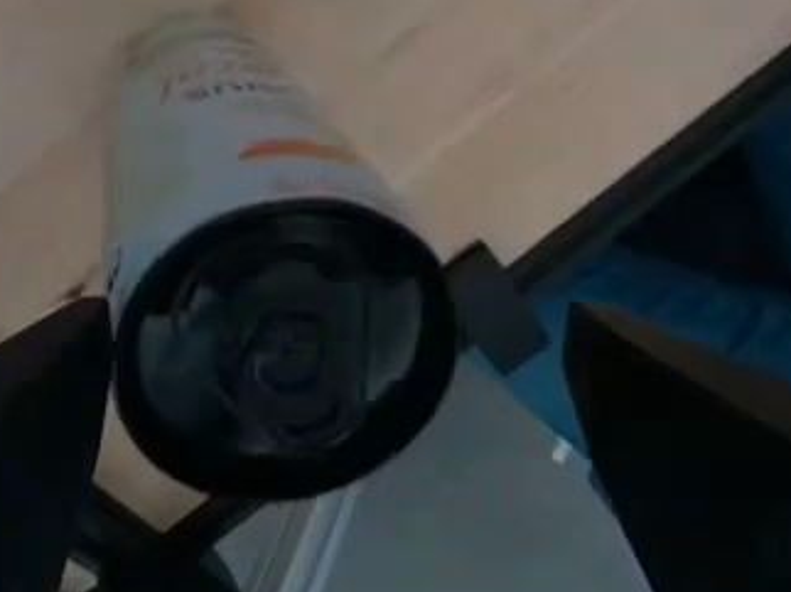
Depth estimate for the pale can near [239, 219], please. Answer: about 4.5 inches
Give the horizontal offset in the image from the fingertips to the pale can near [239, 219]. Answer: 0.6 inches left
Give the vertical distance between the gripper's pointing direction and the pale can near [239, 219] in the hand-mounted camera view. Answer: 0.5 inches up
